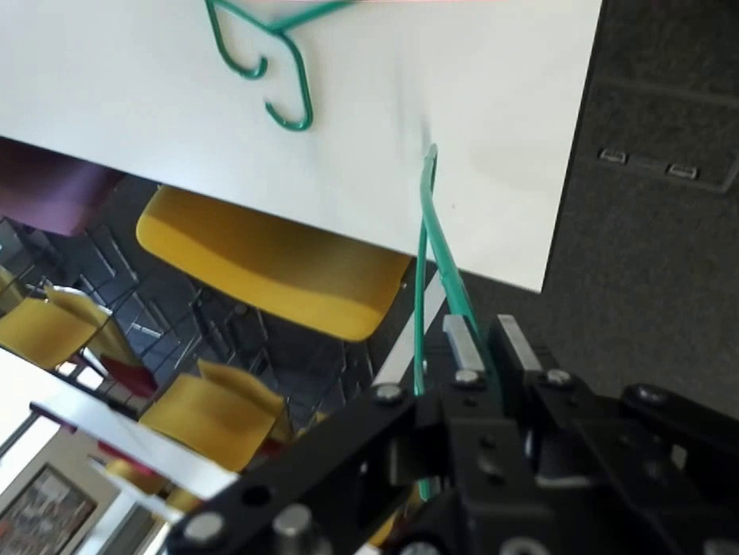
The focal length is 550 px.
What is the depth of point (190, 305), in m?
2.800
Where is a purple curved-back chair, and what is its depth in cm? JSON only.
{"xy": [28, 179], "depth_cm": 112.1}
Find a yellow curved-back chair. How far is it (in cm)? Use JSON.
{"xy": [270, 254], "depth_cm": 92.7}
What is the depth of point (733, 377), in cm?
157.6
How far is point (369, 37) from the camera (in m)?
0.480
